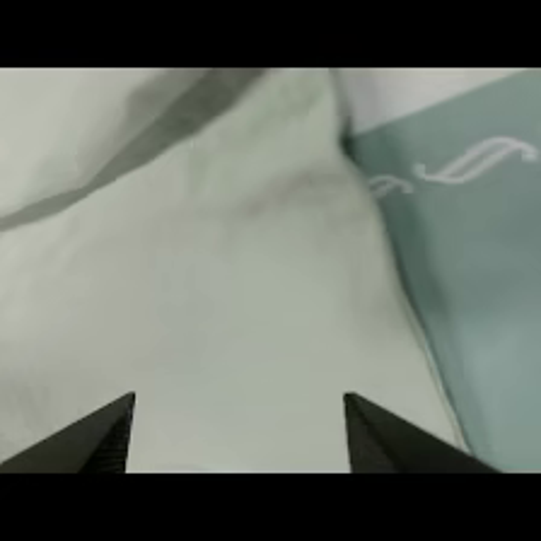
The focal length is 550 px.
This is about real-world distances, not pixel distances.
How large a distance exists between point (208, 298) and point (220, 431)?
0.070 metres

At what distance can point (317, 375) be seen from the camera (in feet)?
0.743

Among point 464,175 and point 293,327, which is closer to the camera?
point 464,175

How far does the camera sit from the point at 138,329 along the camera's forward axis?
301 mm

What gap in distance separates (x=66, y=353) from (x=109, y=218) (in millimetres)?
112

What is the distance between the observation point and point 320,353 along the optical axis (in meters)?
0.222

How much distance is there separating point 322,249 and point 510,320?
2.65 inches

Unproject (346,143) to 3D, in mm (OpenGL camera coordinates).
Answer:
(37, 51, -181)

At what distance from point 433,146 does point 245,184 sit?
0.076m

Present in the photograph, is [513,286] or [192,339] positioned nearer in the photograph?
[513,286]

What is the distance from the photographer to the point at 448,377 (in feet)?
0.624

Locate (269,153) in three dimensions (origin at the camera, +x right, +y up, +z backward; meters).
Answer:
(0.013, 0.054, -0.203)

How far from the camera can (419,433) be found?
6.17 inches

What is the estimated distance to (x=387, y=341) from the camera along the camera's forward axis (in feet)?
0.658

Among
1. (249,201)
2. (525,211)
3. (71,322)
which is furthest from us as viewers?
(71,322)

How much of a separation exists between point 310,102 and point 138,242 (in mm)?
122

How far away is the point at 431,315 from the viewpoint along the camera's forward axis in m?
0.185

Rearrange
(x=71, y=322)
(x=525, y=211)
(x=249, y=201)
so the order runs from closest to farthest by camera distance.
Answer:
(x=525, y=211) → (x=249, y=201) → (x=71, y=322)

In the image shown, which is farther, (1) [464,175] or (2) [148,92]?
(2) [148,92]

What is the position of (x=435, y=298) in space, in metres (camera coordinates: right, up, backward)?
(0.066, 0.001, -0.182)

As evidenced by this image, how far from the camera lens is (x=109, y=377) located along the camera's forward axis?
0.332 m

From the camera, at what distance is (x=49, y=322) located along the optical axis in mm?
355
